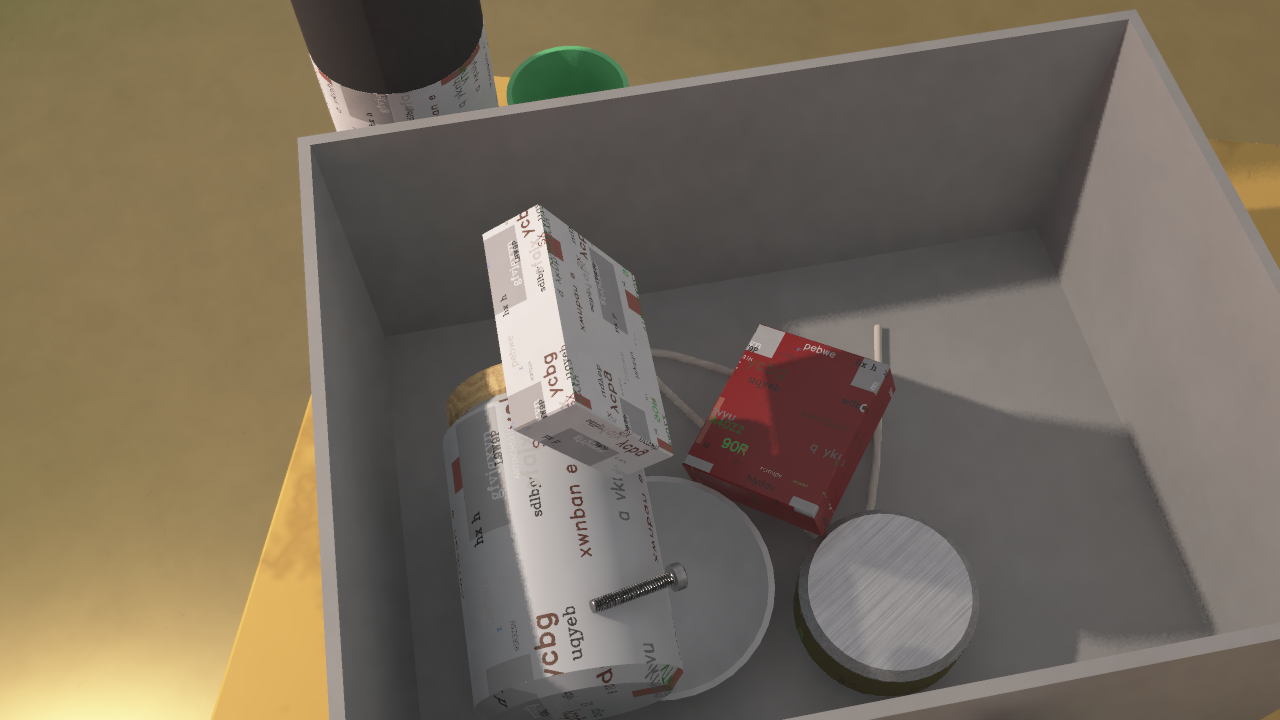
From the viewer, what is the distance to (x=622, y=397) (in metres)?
0.484

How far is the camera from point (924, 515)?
0.627 metres

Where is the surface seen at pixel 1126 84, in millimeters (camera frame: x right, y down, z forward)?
(237, -134, 587)

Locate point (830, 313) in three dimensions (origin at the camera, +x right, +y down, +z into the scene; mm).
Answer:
(109, -27, 691)

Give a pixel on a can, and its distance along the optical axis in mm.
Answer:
[885, 603], 563 mm

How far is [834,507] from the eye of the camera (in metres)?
0.585

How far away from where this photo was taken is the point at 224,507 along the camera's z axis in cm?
132.7

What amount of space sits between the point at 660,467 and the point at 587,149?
0.175 meters

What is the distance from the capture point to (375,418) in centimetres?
60.0

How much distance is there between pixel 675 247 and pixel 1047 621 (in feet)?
0.898

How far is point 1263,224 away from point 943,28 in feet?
3.358

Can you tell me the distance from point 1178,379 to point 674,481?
251 mm

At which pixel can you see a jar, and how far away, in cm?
[549,571], 48.8 cm

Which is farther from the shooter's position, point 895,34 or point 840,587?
point 895,34

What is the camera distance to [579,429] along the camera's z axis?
1.530 ft

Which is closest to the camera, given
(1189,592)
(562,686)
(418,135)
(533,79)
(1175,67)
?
(562,686)

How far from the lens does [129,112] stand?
1.621 metres

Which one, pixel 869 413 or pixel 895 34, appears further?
pixel 895 34

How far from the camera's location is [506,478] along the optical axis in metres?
0.508
